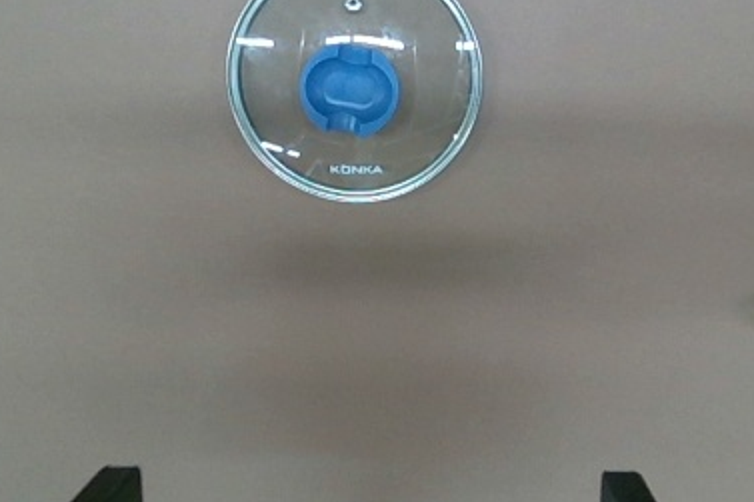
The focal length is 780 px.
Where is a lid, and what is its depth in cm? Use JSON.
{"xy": [353, 55], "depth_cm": 46.4}
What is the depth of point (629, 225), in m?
0.56
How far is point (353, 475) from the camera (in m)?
0.61
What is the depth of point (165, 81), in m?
0.52
